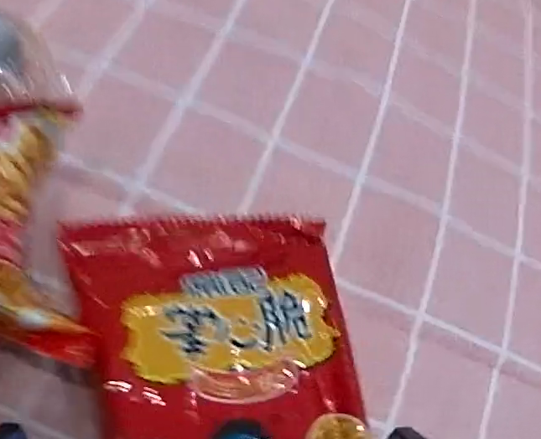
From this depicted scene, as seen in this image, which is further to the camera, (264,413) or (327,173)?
(327,173)

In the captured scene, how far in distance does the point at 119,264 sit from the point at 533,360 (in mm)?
163

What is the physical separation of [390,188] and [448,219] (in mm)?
27

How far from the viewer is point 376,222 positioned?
0.240m

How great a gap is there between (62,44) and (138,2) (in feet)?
0.138

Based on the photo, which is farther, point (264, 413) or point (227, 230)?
point (227, 230)

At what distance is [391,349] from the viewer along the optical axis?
0.216 m

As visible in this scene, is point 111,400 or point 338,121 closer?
point 111,400

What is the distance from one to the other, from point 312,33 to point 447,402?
0.560 feet

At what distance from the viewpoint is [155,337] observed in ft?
0.553

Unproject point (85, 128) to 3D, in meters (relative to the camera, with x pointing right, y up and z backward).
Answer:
(-0.068, 0.035, -0.225)

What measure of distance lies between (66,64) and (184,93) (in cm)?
4.9

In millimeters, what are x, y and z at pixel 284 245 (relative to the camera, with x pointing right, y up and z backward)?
(4, -8, -196)

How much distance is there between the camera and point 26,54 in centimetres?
19.8

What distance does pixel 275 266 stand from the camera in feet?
0.628

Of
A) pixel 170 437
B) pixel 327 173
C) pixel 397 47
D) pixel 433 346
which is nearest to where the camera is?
pixel 170 437

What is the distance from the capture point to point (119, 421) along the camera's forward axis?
0.505 ft

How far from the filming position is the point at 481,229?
254 mm

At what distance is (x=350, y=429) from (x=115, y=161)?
124 mm

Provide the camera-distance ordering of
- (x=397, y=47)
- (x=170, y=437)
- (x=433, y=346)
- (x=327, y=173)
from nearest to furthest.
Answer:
1. (x=170, y=437)
2. (x=433, y=346)
3. (x=327, y=173)
4. (x=397, y=47)

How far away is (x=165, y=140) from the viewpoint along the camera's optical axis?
0.232 meters

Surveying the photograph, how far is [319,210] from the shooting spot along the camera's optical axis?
235 millimetres

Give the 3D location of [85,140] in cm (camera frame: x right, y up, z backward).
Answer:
(-6.7, 3.0, -22.3)
